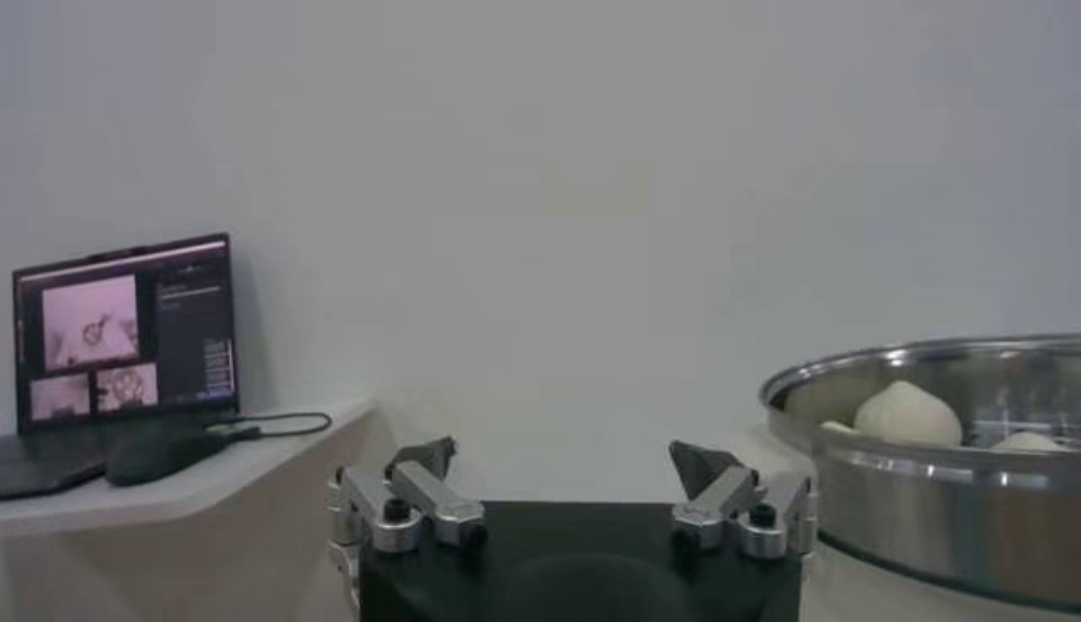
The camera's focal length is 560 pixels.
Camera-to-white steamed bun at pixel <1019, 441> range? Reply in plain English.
The depth is 417 mm.
